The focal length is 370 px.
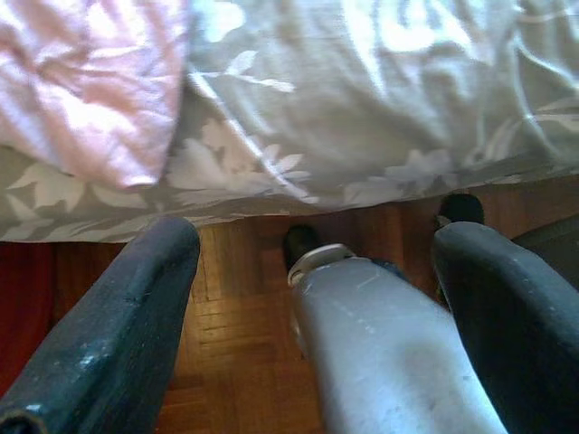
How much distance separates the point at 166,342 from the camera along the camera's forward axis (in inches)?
3.01

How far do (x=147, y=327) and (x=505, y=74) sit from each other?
0.735ft

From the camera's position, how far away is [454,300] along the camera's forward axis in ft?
0.301

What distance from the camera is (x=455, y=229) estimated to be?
0.095 metres

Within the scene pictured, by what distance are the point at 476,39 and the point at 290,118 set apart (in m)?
0.109

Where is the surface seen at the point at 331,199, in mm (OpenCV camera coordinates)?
(32, -12, 269)

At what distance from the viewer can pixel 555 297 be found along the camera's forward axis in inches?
2.48

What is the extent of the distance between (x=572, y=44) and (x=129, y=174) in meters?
0.251

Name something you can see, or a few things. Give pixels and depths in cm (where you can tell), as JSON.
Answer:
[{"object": "wooden floor", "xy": [245, 363], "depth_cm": 64.9}, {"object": "silver leg", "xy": [380, 344]}]

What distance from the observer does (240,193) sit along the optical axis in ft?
0.770

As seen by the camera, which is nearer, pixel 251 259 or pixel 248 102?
pixel 248 102

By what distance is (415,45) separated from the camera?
19.2 cm

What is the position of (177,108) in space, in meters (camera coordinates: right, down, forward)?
(-0.057, -0.055, 0.186)

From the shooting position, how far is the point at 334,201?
27.1 cm

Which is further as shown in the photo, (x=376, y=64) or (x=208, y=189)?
(x=208, y=189)

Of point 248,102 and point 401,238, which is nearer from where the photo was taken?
point 248,102

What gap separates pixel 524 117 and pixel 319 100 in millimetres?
126

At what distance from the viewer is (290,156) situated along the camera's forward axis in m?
0.218
